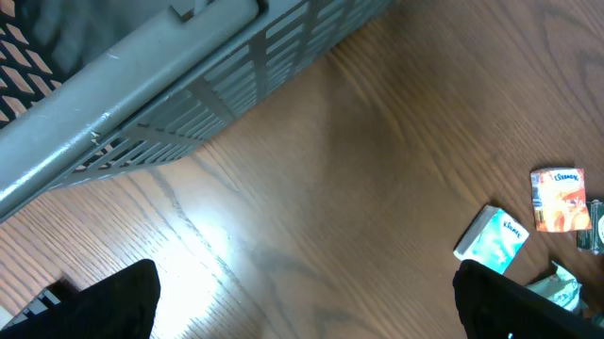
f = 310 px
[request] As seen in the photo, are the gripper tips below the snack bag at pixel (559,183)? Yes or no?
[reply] Yes.
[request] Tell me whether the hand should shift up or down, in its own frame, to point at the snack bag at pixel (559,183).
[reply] For pointing at the snack bag at pixel (559,183), the required vertical shift in the gripper's own frame is down.
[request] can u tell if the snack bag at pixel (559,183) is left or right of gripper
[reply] Looks like right.
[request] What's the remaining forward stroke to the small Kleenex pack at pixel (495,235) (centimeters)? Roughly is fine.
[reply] 21 cm from the fingertips.
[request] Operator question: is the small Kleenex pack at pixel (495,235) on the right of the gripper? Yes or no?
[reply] yes
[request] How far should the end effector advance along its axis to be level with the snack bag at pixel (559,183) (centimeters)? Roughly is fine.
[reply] 24 cm or so.
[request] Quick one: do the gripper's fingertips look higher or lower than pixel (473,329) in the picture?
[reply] The gripper's fingertips are higher in the picture.
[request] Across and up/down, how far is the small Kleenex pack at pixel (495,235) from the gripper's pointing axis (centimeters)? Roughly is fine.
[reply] Shift 22 cm to the right and 15 cm down.
